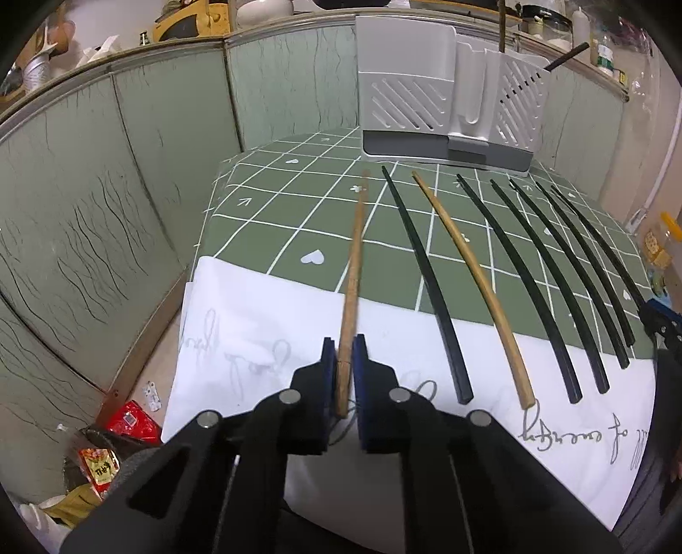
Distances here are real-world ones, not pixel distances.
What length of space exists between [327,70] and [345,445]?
83.4cm

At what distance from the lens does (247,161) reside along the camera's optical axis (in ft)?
0.963

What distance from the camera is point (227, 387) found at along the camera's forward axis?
0.117 metres

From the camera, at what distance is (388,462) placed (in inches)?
3.50

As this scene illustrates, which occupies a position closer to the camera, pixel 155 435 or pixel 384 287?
pixel 384 287

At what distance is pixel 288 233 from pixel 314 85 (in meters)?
0.698

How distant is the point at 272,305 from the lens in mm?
147

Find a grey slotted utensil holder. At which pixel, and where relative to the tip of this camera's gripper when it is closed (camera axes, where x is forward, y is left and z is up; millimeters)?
[448,111], offset (96, -118, 226)

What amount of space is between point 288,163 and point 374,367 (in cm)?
27.1

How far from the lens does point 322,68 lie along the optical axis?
1.868 ft

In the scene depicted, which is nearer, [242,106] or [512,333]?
[512,333]

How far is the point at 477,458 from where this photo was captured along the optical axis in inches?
1.90

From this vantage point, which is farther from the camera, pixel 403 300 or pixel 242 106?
pixel 242 106

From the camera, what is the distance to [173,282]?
66.4cm

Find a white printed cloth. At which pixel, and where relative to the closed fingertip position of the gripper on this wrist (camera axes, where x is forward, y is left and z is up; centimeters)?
(490, 442), offset (-7.8, -4.0, -0.7)

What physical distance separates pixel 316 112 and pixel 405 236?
0.713 m

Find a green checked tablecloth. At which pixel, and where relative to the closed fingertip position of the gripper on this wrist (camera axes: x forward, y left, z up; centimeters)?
[298, 212], offset (8.0, 3.6, 9.4)

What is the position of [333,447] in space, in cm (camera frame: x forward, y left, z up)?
(9.5, 0.3, -6.9)

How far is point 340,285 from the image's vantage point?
15.5 centimetres

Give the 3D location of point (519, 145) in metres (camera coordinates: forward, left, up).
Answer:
(0.242, -0.226, 0.175)
